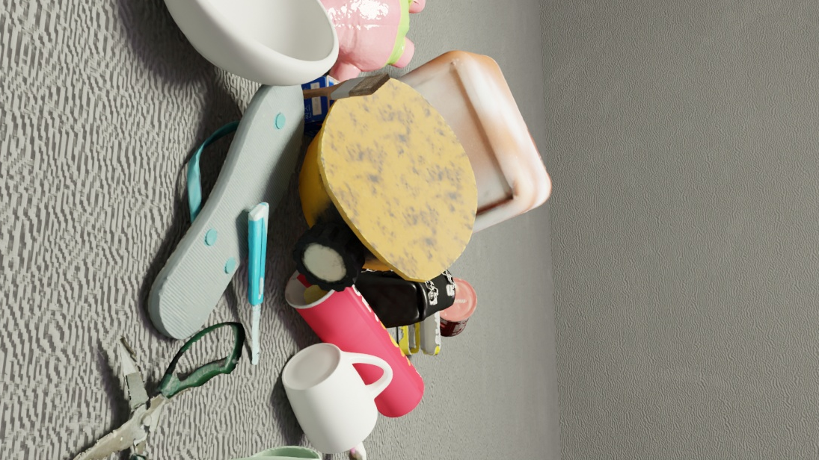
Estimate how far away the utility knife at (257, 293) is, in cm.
63.9
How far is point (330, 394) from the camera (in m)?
0.691
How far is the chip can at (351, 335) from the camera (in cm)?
78.8
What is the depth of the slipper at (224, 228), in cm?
62.1
